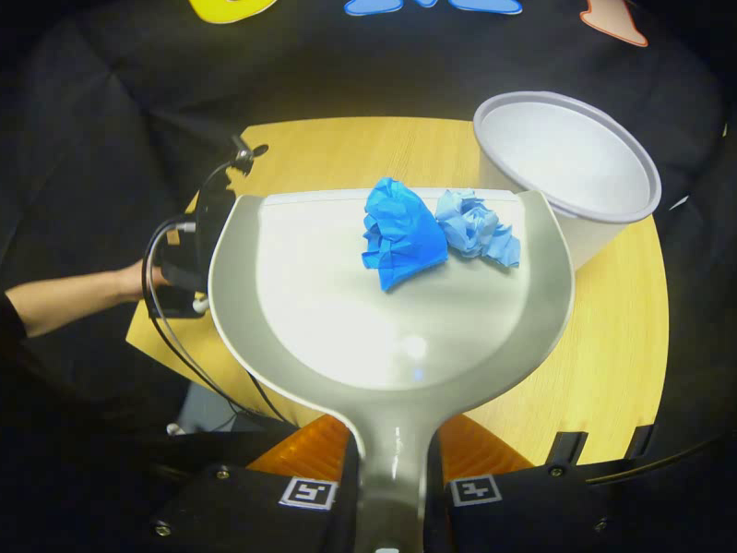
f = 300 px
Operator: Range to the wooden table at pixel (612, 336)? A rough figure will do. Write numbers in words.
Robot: two hundred eighty-three millimetres
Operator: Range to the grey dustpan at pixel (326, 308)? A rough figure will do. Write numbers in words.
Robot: one hundred sixty-one millimetres
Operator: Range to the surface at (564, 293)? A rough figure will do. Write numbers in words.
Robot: one hundred twenty-four millimetres
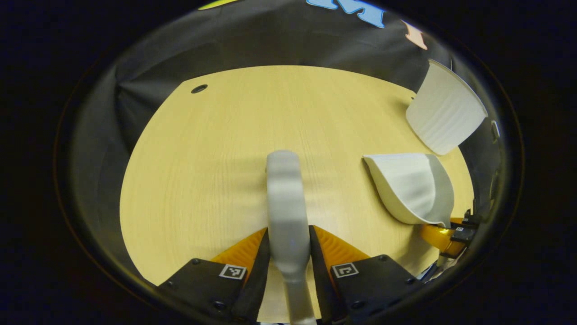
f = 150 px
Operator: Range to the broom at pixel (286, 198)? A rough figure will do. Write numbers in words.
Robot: one hundred twenty-nine millimetres
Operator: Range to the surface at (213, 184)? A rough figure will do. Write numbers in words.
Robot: one hundred sixty-nine millimetres
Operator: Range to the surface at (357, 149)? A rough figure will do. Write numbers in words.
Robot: two hundred three millimetres
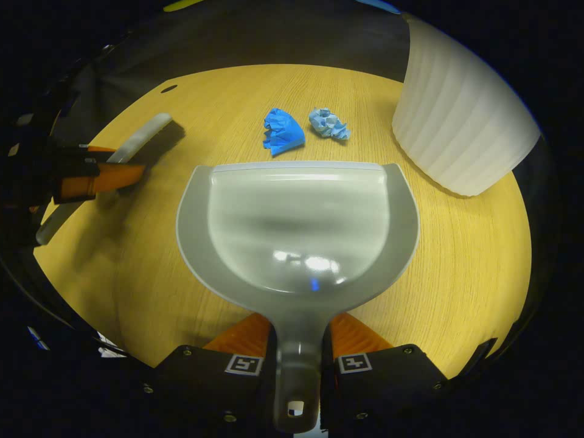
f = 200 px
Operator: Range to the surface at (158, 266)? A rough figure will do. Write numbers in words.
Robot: one hundred fifty-nine millimetres
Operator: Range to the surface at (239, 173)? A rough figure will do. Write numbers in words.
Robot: one hundred seventy-nine millimetres
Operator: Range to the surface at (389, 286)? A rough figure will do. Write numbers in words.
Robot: one hundred twelve millimetres
